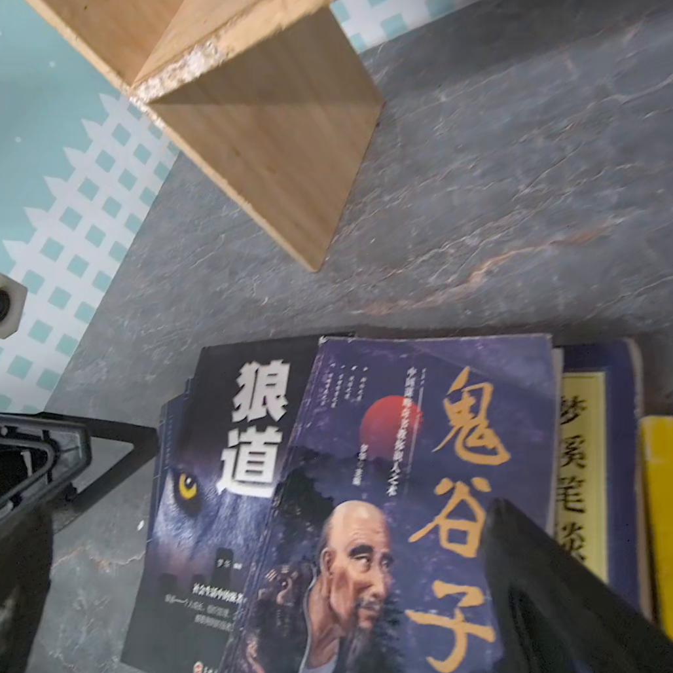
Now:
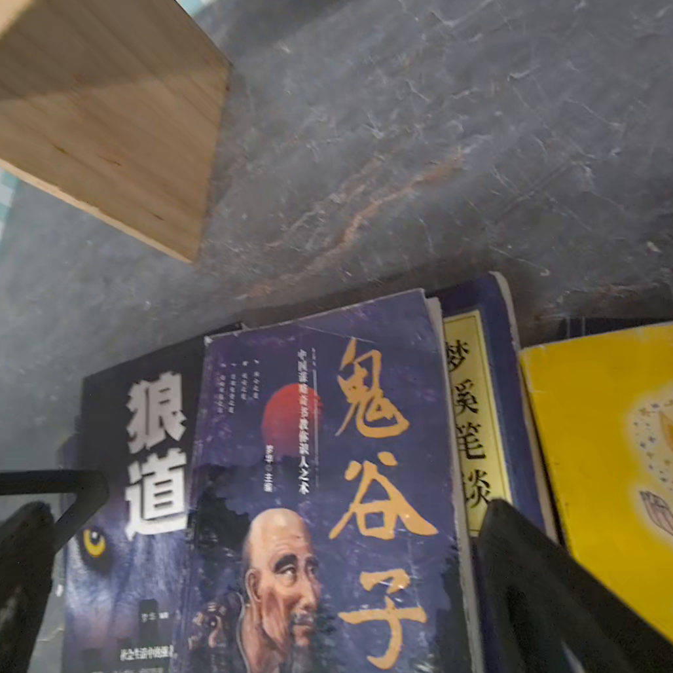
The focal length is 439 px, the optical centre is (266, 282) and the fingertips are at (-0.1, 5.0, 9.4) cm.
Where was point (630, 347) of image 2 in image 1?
out of view
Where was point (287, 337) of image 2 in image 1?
[400, 353]
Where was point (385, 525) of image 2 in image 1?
[467, 543]
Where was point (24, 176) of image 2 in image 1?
[206, 167]
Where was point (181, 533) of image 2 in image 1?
[266, 500]
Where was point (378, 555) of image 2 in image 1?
[455, 569]
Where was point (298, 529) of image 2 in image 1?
[379, 525]
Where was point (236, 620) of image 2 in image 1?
[306, 587]
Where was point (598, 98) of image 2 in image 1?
out of view
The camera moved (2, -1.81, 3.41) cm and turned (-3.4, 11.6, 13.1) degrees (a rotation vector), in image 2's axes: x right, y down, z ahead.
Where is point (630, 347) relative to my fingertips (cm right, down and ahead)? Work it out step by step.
Same point in image 1: out of view, so can't triangulate
Depth by eye ≈ 16.3 cm
Right of the camera = (x - centre x) × depth / focal length = (630 - 266) × 16.3 / 439 = 13.5 cm
Down from the camera = (y - centre y) × depth / focal length = (347 - 282) × 16.3 / 439 = 2.4 cm
From the fingertips = (right, down, depth) - fingertips = (13.5, 2.4, 16.3) - (-0.1, 5.0, 9.4) = (13.6, -2.6, 6.9) cm
If I closed now, would that point be between the fingertips? no
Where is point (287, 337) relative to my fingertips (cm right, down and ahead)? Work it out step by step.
Same point in image 1: (400, 353)
Lens distortion: small
Corrected for the turn = (400, 353) rotated by (3.4, -11.6, -13.1) degrees = (316, 303)
Shift in y = 303 - 337 = -34 px
Pixels from centre = 303 - 282 = 21 px
Depth = (focal length × move down - pixels from centre × move ahead) / shift = (439 × (-1.81) - 21 × 3.41) / (-34) = (-794.59 - 71.61) / (-34) = -866.2 / (-34) = 25.5 cm
Right of the camera ≈ 1.2 cm
Down from the camera ≈ 3.0 cm
From the fingertips = (right, down, depth) - fingertips = (1.2, 3.0, 25.5) - (-0.1, 5.0, 9.4) = (1.3, -2.0, 16.1) cm
If I closed now, would that point be between the fingertips? no
